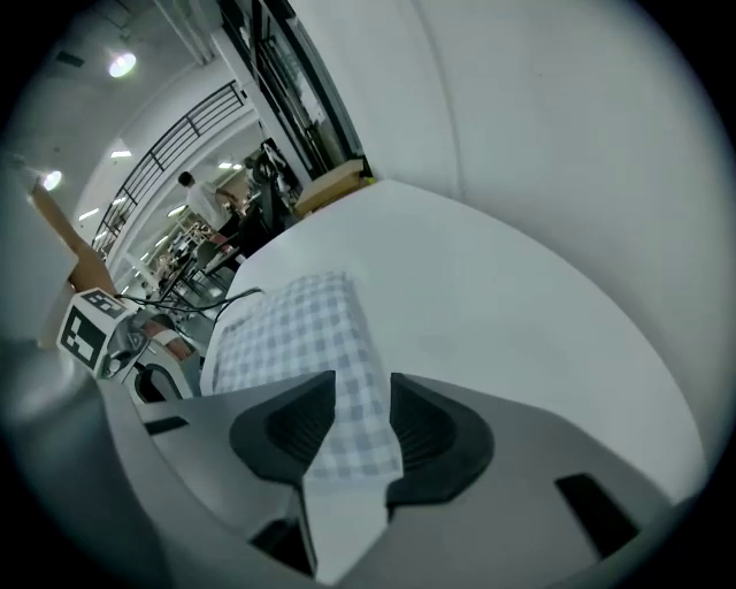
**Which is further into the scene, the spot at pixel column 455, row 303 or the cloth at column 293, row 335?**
cloth at column 293, row 335

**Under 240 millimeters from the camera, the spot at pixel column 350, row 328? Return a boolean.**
True

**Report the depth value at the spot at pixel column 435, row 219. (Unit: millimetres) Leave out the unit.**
281

